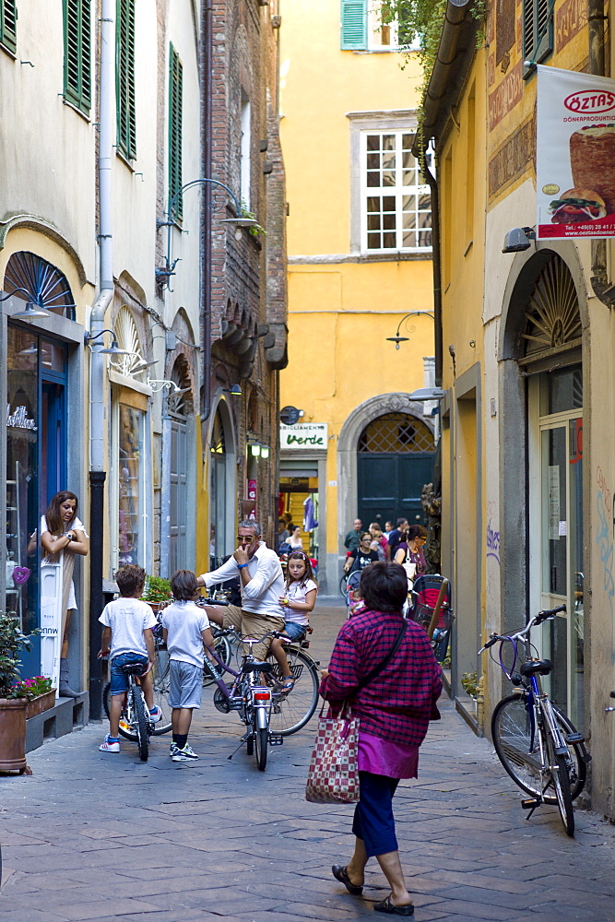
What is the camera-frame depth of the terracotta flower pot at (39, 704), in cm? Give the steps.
Edge pixels: (26, 718), (56, 689)
Actual size across the line of sight: about 29.6 cm
Size in pixels = sqrt((56 - 26)^2 + (718 - 689)^2) = 42 px
Focal length: about 1300 px
Distance from the camera = focal length * actual size / size in pixels = 1300 * 29.6 / 42 = 916.2 cm
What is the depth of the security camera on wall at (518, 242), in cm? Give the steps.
Edge pixels: (504, 240), (535, 239)
Actual size across the line of sight: about 20.7 cm
Size in pixels = sqrt((535 - 504)^2 + (240 - 239)^2) = 31 px
Distance from the camera = focal length * actual size / size in pixels = 1300 * 20.7 / 31 = 868.1 cm
